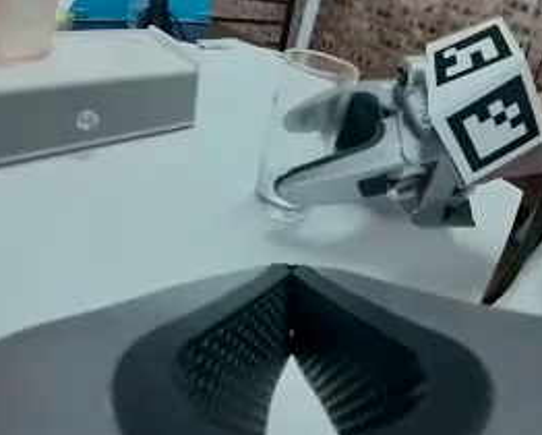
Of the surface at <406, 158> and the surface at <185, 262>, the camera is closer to the surface at <406, 158>.
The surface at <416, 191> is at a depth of 22.3 centimetres.
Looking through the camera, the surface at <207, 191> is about 27.8 centimetres away.
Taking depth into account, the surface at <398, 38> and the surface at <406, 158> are 213.9 centimetres apart.
